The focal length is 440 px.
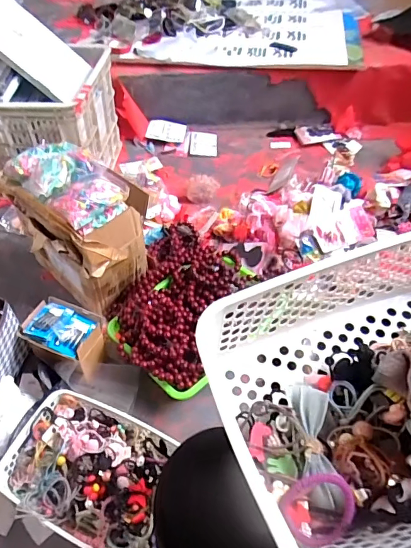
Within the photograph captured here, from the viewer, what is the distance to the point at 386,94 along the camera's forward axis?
4.832 ft

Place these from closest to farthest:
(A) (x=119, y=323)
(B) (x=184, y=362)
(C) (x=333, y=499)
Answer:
1. (C) (x=333, y=499)
2. (B) (x=184, y=362)
3. (A) (x=119, y=323)

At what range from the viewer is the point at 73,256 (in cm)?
81.7

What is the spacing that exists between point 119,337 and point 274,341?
0.507 m

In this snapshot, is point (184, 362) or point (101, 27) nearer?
point (184, 362)

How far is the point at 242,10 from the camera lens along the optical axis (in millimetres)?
1813

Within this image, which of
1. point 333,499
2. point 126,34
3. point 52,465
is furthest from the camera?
point 126,34

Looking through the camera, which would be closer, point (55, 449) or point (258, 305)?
point (258, 305)

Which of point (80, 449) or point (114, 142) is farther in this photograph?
point (114, 142)

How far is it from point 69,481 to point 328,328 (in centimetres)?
46.7

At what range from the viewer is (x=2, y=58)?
1126mm

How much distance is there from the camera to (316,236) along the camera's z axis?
3.444 feet

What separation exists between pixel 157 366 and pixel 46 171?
42.5 centimetres

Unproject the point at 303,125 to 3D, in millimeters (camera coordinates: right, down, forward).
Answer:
(322, -496, 1539)

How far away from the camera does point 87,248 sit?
2.639ft

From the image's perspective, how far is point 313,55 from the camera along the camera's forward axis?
1.511m

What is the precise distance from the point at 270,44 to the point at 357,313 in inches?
56.71

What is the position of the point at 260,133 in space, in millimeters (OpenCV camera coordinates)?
(182, -480, 1565)

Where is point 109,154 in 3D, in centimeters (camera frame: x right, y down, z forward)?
(-31.7, -38.4, 141.1)

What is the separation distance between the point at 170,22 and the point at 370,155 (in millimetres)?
893

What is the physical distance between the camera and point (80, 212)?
2.599ft

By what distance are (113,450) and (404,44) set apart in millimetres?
1527

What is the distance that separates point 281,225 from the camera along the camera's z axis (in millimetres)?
1069
